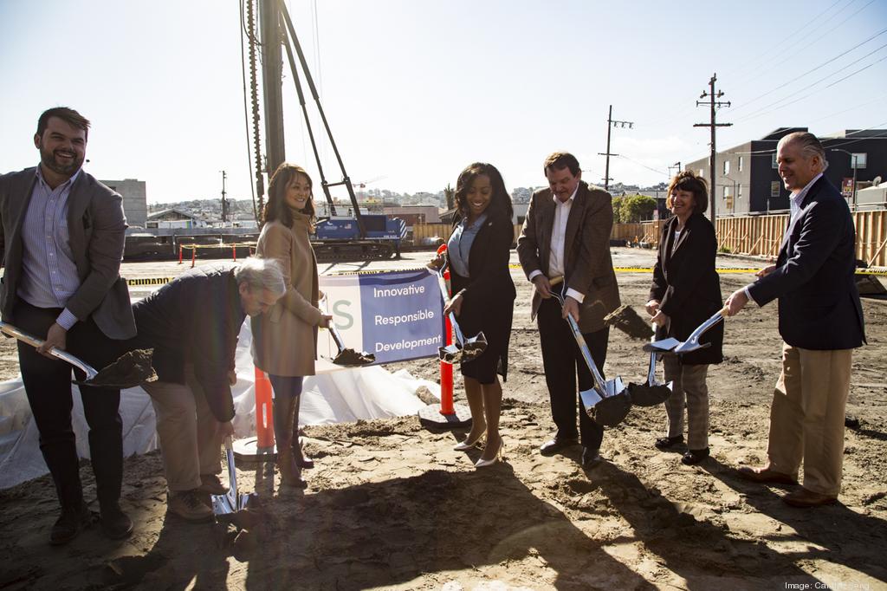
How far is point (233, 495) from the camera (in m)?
2.922
